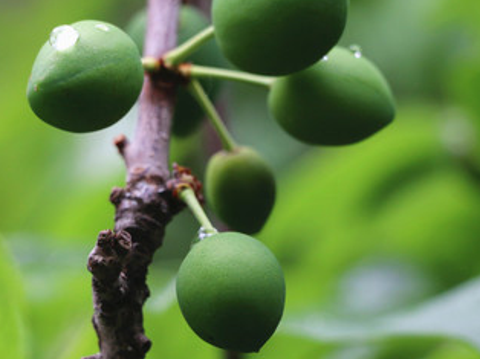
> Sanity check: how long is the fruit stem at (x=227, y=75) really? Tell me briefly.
1.3 cm, roughly.
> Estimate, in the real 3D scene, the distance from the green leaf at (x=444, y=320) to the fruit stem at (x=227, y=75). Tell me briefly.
About 7.6 cm, straight-line.
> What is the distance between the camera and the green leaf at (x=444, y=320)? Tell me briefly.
Around 25.8 cm.
